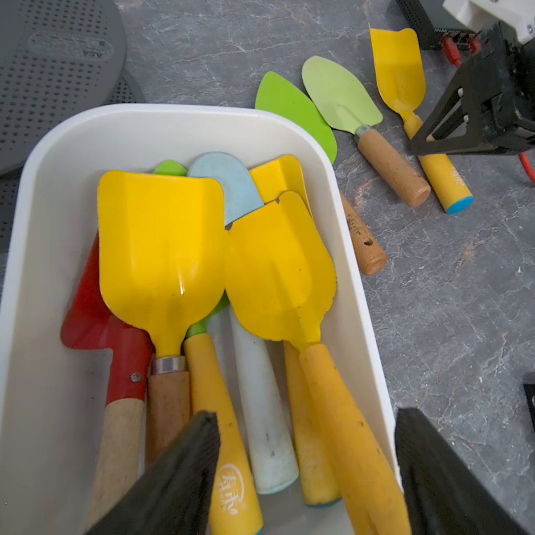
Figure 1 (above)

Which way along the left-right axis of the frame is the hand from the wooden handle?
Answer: Left
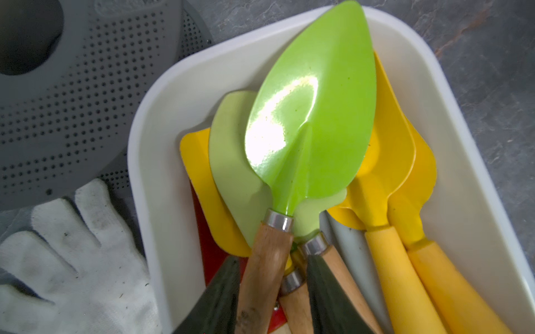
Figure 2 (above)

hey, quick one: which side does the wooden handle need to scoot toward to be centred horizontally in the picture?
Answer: Left
